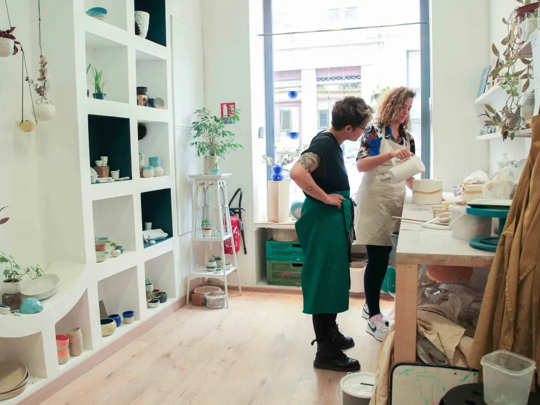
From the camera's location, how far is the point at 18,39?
8.65ft

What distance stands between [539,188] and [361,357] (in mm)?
1761

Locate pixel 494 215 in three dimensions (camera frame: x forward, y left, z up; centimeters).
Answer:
(165, -74, -4)

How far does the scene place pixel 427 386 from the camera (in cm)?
153

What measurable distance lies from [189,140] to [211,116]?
12.1 inches

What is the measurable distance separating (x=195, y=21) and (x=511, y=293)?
346cm

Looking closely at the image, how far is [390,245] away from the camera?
3024mm

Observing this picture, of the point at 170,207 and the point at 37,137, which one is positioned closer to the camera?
the point at 37,137

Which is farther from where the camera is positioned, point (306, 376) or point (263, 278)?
point (263, 278)

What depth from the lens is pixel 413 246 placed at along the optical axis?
1.69 m

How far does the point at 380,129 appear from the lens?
9.91 ft

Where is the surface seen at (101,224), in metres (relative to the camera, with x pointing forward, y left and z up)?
(3.32, 1.13, -0.15)

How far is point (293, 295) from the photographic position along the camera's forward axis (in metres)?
4.17

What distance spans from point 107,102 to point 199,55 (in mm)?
1424

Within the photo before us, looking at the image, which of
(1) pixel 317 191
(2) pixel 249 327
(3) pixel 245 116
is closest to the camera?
(1) pixel 317 191

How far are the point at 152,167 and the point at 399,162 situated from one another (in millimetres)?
1690

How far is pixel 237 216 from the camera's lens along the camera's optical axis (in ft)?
13.7

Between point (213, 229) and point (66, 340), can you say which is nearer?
point (66, 340)

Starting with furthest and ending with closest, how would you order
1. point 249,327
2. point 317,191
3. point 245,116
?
point 245,116
point 249,327
point 317,191

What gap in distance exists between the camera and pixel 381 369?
1719 mm

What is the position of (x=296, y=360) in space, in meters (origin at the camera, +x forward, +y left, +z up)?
(2.88, -0.15, -0.91)

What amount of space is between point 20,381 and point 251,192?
7.58ft

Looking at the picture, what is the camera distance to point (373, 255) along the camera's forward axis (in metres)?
3.06
